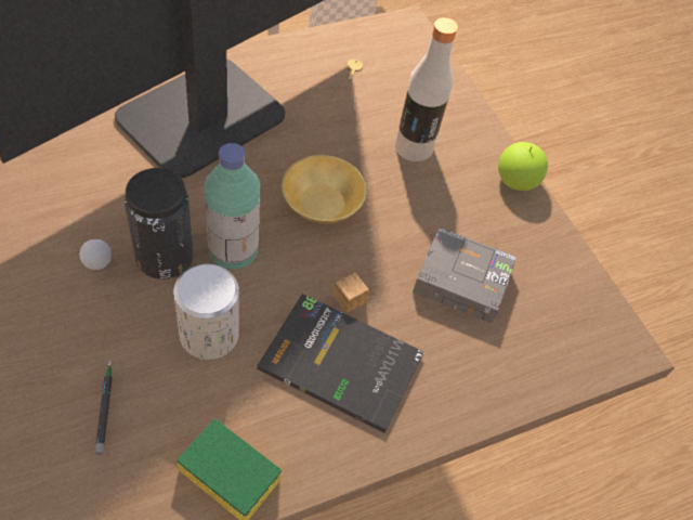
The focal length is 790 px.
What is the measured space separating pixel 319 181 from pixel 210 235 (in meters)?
0.209

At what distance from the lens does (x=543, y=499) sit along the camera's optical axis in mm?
1820

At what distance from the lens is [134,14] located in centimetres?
96.2

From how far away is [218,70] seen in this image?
110.5 centimetres

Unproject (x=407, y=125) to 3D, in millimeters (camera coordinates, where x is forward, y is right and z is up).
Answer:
(1146, 89, 196)

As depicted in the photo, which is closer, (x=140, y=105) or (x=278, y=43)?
(x=140, y=105)

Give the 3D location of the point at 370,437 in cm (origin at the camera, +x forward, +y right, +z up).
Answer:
(93.7, 2.9, -21.1)

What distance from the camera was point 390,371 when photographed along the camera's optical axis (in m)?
0.979

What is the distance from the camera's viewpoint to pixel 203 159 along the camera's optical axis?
113.9cm

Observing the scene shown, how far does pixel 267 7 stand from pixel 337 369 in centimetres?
53.6

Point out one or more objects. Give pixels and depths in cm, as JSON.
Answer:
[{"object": "monitor", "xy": [115, 61], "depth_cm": 99.0}, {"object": "pen", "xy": [104, 412], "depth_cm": 90.7}, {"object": "box", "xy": [465, 274], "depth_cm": 104.6}, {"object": "bowl", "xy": [324, 189], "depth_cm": 114.1}]

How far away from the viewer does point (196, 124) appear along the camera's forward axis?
1.159 metres

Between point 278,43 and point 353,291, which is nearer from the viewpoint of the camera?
point 353,291

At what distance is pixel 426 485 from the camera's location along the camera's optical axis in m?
1.807

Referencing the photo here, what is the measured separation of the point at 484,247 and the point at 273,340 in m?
0.317

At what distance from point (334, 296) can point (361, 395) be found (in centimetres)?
14.9

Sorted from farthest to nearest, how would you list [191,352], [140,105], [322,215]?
[140,105]
[322,215]
[191,352]

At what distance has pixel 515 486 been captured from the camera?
183.0cm
